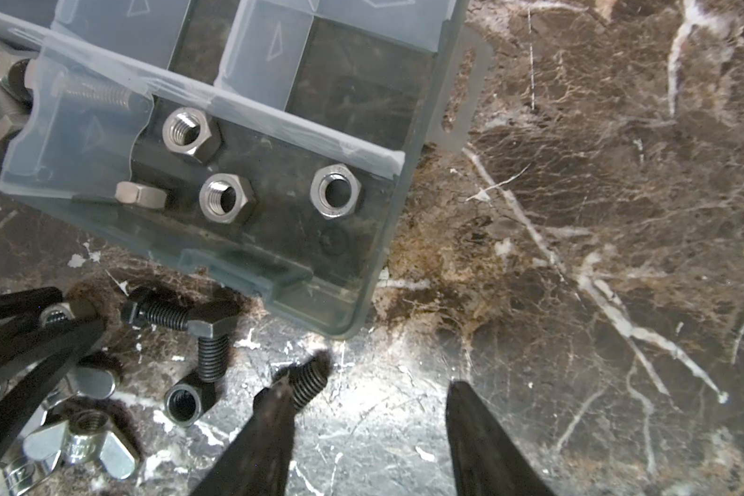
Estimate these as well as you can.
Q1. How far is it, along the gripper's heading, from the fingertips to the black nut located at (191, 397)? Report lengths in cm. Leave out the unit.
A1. 5.1

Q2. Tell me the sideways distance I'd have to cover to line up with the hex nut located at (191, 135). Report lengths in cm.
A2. left by 9.6

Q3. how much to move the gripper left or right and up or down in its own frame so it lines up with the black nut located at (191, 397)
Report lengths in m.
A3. left by 0.095; down by 0.069

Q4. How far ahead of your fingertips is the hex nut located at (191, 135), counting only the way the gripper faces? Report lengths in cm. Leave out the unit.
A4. 11.3

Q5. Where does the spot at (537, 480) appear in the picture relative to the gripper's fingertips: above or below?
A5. below

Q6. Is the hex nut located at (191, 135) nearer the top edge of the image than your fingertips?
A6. yes

